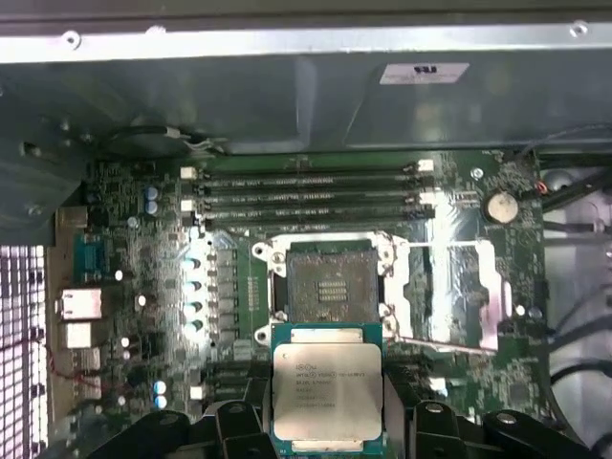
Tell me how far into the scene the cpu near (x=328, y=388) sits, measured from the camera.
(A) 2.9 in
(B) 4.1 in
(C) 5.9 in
C
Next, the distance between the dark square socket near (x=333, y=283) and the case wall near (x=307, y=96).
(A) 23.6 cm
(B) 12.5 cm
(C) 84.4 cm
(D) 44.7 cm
B
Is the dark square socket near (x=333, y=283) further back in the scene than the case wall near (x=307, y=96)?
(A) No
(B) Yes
B
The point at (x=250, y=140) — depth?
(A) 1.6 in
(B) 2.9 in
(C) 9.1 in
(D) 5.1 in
C
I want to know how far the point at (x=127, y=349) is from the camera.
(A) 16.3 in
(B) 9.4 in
B
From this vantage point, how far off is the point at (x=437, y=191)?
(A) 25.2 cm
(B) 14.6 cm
A
